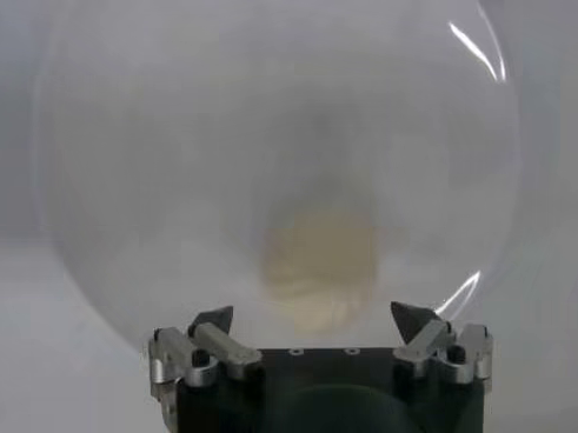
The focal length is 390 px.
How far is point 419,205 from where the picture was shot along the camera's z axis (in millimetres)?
283

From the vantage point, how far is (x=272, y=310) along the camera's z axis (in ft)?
0.88

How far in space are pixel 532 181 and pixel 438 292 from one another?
0.389 ft

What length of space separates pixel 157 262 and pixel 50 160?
85 mm

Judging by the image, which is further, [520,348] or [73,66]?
[520,348]

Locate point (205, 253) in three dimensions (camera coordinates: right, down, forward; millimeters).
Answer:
(-55, 25, 257)

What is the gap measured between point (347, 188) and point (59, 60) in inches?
7.46

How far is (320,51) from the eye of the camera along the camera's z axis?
0.26 m

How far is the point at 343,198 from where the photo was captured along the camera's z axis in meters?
0.27

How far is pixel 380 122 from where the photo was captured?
0.893ft

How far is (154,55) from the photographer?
0.773 feet

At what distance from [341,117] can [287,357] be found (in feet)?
0.55

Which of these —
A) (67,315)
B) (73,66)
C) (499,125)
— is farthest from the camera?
(499,125)

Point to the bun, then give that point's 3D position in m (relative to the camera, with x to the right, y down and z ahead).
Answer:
[319, 262], at (0.022, 0.033, 0.272)

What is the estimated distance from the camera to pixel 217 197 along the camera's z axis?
255 mm

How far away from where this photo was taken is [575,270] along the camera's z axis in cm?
32.2

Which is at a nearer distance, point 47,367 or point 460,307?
point 47,367

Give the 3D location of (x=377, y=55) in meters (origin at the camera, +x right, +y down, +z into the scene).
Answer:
(0.061, -0.110, 0.266)
